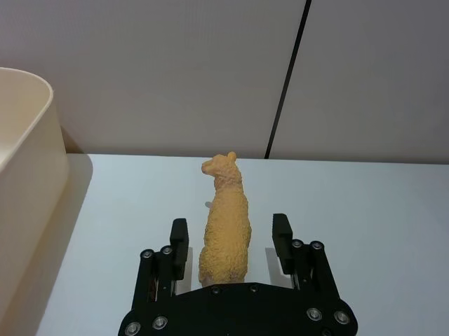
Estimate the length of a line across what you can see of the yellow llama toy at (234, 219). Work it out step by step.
Actual size ≈ 2.6 cm
Edge pixels: (207, 218), (249, 220)
Apparent size = √((249 − 207)² + (220 − 218)²) = 42 px
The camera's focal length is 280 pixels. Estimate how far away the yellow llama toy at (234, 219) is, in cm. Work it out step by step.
Distance = focal length × actual size / apparent size = 280 × 2.6 / 42 = 17.3 cm
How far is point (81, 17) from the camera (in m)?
0.207
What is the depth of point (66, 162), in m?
0.224
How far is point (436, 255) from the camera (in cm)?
24.6
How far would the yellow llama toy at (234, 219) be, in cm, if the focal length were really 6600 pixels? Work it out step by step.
Distance = focal length × actual size / apparent size = 6600 × 2.6 / 42 = 408.6 cm
